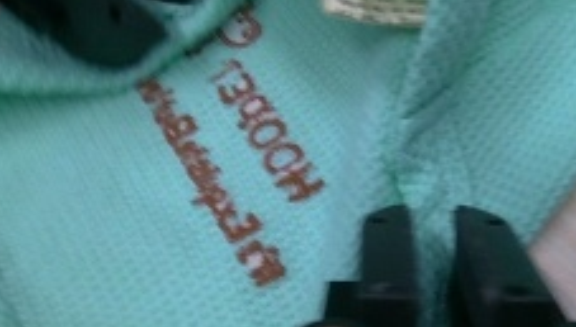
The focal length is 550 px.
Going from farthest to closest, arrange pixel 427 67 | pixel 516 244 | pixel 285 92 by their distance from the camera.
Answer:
pixel 285 92 > pixel 427 67 > pixel 516 244

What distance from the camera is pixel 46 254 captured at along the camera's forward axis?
107 millimetres

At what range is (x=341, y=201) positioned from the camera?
0.332 feet

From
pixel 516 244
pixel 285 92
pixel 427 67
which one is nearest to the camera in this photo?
pixel 516 244

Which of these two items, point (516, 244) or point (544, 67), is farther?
point (544, 67)

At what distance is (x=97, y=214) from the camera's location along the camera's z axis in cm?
11.2

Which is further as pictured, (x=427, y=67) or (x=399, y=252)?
(x=427, y=67)

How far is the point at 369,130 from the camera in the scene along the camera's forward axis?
10.8 cm

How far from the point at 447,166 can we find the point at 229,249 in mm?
43

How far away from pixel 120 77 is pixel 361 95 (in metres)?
0.056

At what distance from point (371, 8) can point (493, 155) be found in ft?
0.120

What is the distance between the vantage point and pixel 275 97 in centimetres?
12.5

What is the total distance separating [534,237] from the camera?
0.317 ft

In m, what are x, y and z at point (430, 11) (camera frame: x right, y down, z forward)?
(0.026, -0.028, 0.100)

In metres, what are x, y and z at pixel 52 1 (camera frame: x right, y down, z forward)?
(-0.053, -0.037, 0.139)

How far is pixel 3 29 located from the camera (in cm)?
13.9

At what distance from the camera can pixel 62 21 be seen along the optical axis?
140 millimetres

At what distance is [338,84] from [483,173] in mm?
39

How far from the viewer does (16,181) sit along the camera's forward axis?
121mm

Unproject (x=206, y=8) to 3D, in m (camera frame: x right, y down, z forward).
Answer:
(-0.018, -0.037, 0.139)

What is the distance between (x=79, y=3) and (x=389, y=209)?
0.090m

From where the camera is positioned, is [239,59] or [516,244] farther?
[239,59]

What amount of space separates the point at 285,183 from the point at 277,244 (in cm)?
1.4
